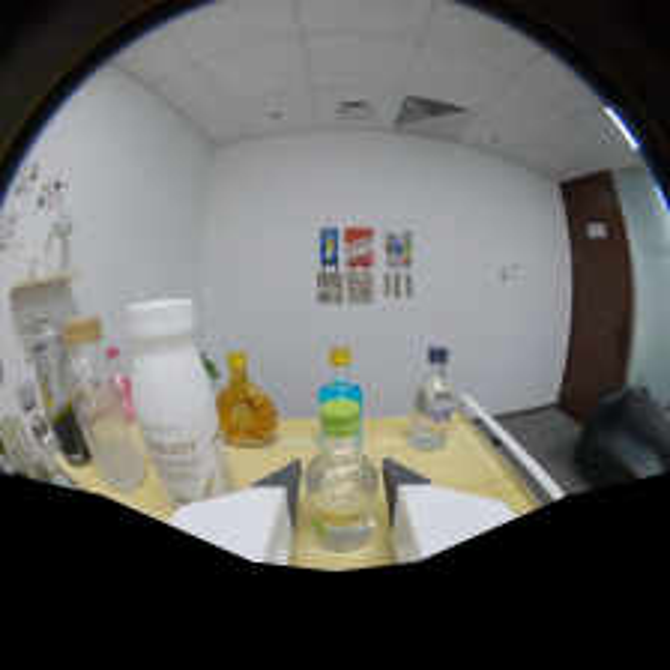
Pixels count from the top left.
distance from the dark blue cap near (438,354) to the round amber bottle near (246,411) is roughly 179 mm
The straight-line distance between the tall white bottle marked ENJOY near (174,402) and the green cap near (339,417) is 80 mm.
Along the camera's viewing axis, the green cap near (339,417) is 109 mm out.
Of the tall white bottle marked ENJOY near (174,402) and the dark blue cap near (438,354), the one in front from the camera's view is the tall white bottle marked ENJOY.
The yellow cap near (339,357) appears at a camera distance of 215 mm.
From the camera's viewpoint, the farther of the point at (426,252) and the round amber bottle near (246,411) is the point at (426,252).
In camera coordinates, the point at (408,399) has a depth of 2051 mm.
